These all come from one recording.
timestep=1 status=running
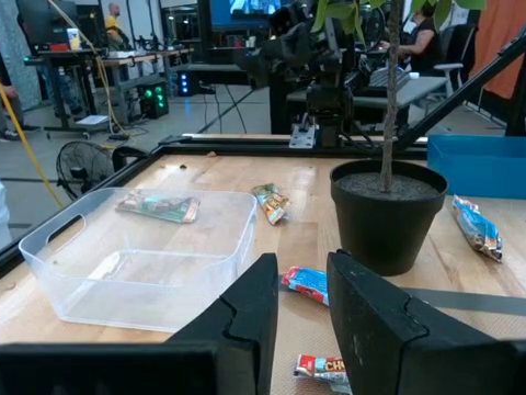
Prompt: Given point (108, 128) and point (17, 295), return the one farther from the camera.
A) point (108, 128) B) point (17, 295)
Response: A) point (108, 128)

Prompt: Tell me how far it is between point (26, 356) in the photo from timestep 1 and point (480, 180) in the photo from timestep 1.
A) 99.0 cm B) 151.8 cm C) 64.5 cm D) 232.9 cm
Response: C) 64.5 cm

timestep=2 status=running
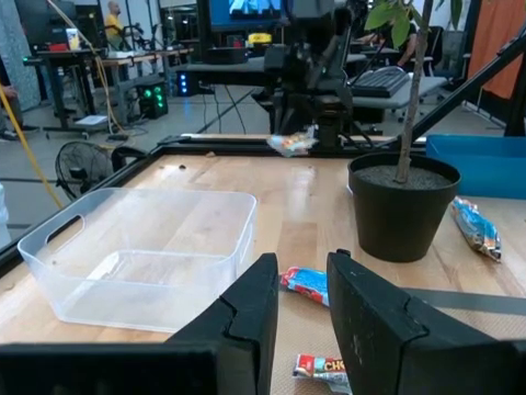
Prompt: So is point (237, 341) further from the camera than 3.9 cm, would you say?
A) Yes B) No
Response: A) Yes

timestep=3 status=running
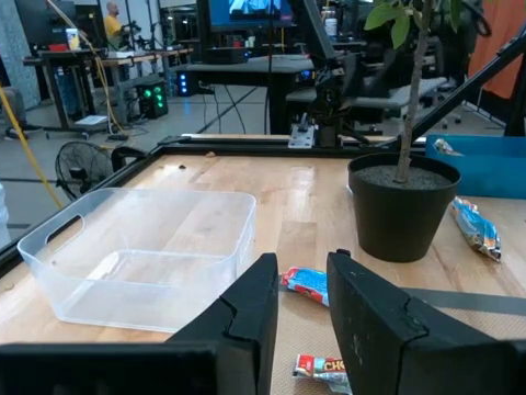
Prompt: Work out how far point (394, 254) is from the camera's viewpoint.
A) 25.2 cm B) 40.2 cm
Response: B) 40.2 cm

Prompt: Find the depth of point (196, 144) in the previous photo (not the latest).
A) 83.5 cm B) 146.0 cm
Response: A) 83.5 cm

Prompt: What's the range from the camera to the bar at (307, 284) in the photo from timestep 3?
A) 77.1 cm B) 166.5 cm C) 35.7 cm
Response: C) 35.7 cm

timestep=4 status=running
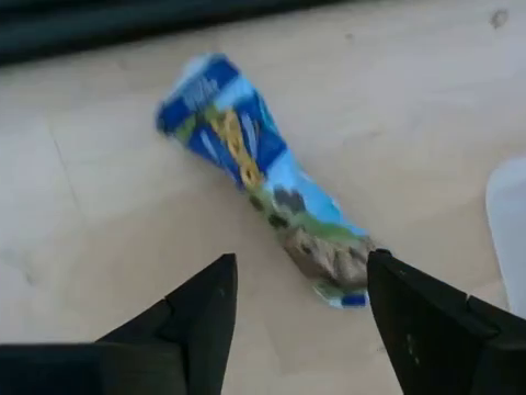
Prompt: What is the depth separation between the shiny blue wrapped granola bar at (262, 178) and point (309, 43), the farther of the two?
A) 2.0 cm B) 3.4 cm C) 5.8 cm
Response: B) 3.4 cm

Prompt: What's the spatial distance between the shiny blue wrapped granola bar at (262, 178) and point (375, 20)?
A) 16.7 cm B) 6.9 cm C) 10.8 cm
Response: C) 10.8 cm

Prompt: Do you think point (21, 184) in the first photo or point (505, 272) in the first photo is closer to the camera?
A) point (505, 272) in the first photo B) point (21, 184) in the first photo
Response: A) point (505, 272) in the first photo

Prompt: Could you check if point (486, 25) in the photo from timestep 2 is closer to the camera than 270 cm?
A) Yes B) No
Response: B) No

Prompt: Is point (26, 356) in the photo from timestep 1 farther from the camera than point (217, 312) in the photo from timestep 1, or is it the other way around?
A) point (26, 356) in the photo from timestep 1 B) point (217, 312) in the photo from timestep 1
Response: B) point (217, 312) in the photo from timestep 1

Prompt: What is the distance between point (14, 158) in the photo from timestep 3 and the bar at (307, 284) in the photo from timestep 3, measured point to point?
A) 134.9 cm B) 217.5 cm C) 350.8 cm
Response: C) 350.8 cm

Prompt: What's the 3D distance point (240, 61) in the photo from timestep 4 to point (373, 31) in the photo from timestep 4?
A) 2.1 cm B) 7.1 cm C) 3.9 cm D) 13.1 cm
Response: B) 7.1 cm

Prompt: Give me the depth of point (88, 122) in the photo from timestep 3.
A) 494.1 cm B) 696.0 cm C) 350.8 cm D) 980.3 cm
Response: C) 350.8 cm

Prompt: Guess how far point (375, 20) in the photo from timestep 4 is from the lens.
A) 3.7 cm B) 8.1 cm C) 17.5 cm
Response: C) 17.5 cm

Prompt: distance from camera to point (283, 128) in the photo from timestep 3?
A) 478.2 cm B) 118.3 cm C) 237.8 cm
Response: B) 118.3 cm

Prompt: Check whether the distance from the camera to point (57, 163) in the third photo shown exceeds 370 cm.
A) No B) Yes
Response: A) No

